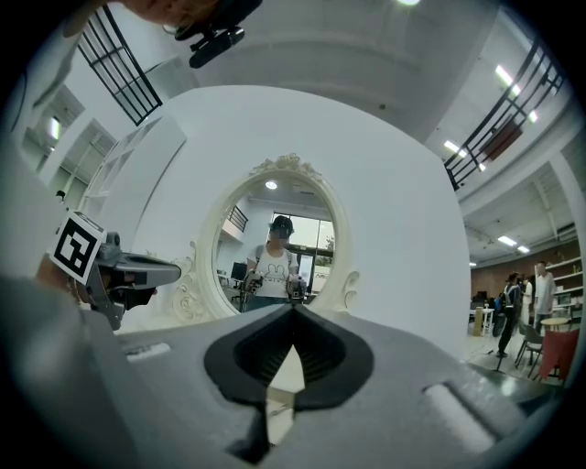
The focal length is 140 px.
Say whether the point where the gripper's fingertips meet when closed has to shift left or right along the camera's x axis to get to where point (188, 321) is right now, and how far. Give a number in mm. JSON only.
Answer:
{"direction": "left", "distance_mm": 378}

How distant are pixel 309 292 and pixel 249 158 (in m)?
0.65

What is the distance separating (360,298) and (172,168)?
1208 millimetres

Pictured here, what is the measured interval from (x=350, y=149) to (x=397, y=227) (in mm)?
449

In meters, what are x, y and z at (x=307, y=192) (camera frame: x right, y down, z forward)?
(0.056, -0.177, 0.568)

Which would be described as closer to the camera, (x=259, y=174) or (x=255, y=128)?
(x=259, y=174)

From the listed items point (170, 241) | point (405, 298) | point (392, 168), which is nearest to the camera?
point (405, 298)

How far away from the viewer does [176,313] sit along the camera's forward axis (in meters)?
0.38

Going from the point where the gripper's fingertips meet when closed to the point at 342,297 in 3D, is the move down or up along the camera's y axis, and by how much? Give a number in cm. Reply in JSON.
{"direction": "down", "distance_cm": 14.4}

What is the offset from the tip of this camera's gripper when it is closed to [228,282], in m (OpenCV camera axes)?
(-0.240, 0.128, 0.369)

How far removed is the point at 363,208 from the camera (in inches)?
19.81

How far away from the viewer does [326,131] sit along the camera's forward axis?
2.194 ft

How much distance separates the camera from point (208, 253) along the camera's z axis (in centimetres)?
46.8

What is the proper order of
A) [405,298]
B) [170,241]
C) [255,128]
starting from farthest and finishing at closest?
[255,128] → [170,241] → [405,298]

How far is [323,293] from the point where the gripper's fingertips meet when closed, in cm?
34.2

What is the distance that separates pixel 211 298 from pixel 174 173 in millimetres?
774

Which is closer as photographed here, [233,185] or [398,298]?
[398,298]

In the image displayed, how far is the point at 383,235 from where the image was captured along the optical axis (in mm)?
467

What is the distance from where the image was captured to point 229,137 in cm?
68.8

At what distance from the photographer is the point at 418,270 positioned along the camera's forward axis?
16.59 inches

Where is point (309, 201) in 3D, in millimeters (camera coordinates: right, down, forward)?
(63, -136, 563)

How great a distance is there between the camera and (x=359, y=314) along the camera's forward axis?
15.05 inches

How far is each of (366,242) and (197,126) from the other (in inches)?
55.57

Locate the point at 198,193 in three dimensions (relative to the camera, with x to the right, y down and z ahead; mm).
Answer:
(-454, -194, 564)

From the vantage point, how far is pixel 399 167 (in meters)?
0.59

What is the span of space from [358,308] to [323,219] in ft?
1.12

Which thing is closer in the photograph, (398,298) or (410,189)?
(398,298)
